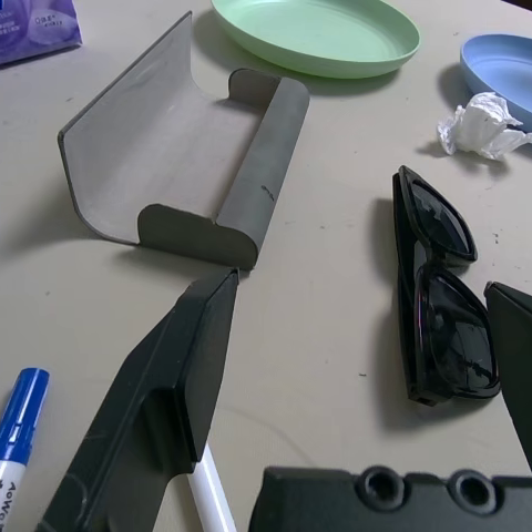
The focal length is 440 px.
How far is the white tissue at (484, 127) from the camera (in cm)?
33.8
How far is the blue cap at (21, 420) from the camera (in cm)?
14.4
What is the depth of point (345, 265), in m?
0.235
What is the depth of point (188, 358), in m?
0.083
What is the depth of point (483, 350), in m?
0.207
